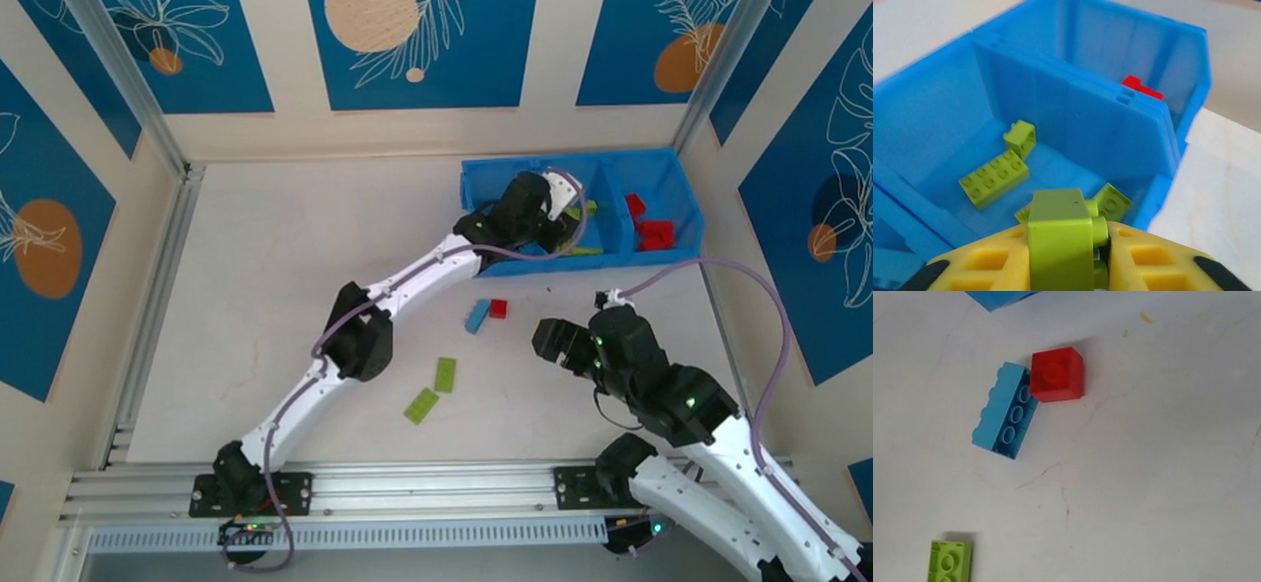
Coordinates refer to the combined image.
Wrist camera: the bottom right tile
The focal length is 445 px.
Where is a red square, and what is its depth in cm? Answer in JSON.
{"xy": [1057, 373], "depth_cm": 30.3}
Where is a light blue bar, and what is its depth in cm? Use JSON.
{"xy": [1005, 410], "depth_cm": 30.6}
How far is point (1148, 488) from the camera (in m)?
0.278
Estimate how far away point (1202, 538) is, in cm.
25.6
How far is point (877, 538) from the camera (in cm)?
38.0
